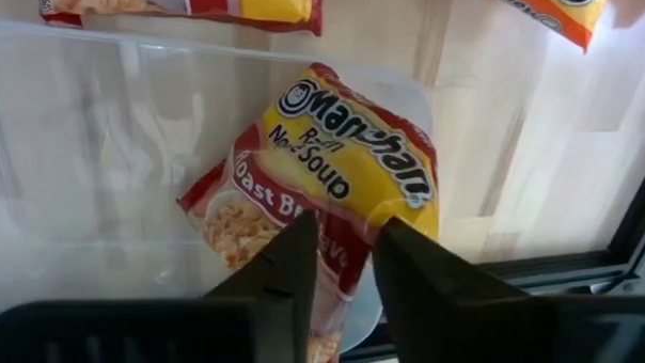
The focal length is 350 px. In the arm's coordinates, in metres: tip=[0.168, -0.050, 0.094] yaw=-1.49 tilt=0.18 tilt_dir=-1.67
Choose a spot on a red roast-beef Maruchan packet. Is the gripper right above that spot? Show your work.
Red roast-beef Maruchan packet: at (331, 182)
Spot straight below the gripper: (350, 230)
Error right in the picture ~ -0.003 m
Error up in the picture ~ 0.011 m
Picture right, in the arm's axes = (cos(yaw), sin(yaw)) = (cos(-1.49), sin(-1.49)) = (0.081, -0.997)
Picture up, in the arm's axes = (-sin(yaw), cos(yaw)) = (0.997, 0.081)
Move = error right * picture right + error up * picture up = -0.003 * (0.081, -0.997) + 0.011 * (0.997, 0.081) = (0.011, 0.004) m
Target = tip + move = (0.168, -0.050) + (0.011, 0.004) = (0.179, -0.046) m
Distance to move = sqrt(0.011**2 + 0.004**2) = 0.012 m
Lined up (within 0.02 m)? 0.012 < 0.02, so yes
